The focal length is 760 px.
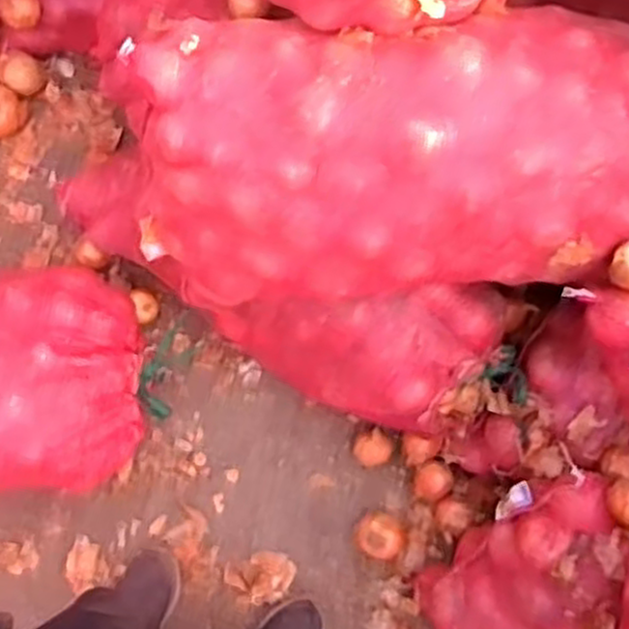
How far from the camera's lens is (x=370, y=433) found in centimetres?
145.3

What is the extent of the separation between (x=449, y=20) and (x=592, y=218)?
0.340 meters

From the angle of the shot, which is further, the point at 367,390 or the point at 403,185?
the point at 367,390

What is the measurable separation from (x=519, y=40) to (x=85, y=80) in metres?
0.959

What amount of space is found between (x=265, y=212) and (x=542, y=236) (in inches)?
15.42

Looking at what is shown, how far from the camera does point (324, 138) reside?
1001 millimetres

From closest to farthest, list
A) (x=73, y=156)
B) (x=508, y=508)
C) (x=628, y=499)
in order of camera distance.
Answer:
(x=628, y=499) → (x=508, y=508) → (x=73, y=156)

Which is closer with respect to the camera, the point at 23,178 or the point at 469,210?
the point at 469,210

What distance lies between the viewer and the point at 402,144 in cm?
100.4

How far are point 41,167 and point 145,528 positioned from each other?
773 millimetres

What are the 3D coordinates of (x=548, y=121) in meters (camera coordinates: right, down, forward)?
(0.300, -0.248, 1.003)

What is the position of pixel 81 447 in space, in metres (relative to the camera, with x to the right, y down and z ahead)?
(-0.395, 0.226, 1.267)

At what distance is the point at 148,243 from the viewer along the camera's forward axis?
120.5cm

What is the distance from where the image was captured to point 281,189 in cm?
103.6

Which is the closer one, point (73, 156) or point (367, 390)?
point (367, 390)

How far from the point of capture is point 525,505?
49.37 inches

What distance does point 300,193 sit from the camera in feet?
3.391

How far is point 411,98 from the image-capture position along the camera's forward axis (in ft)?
3.260

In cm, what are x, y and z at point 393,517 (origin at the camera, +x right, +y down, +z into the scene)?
(15.1, 38.8, 145.1)

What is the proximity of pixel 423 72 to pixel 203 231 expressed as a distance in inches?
14.78

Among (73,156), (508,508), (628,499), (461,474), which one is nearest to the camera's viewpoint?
(628,499)

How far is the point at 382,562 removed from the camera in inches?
56.22

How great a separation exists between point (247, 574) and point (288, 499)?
6.21 inches
